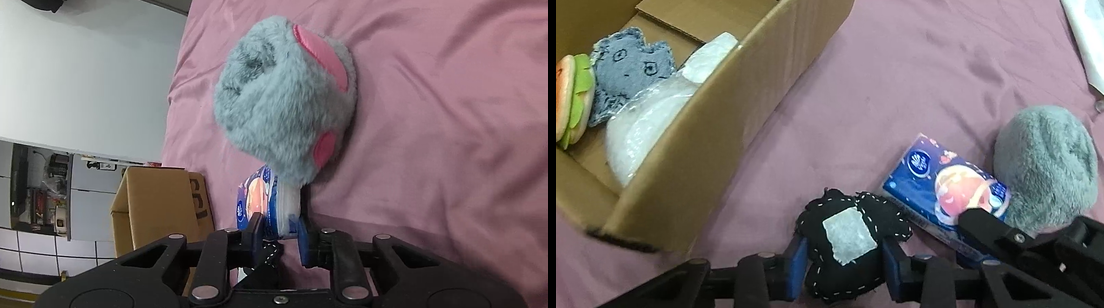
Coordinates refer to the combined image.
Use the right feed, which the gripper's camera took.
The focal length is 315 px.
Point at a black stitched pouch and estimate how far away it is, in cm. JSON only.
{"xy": [845, 245], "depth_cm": 13.3}
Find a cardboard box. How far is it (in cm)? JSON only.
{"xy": [773, 25], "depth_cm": 10.3}
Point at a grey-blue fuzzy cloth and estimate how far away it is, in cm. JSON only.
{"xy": [622, 72], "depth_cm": 13.9}
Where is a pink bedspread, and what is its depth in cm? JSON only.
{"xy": [954, 34], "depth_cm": 23.9}
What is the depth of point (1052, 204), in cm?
15.3
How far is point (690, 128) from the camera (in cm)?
8.6
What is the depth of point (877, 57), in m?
0.22
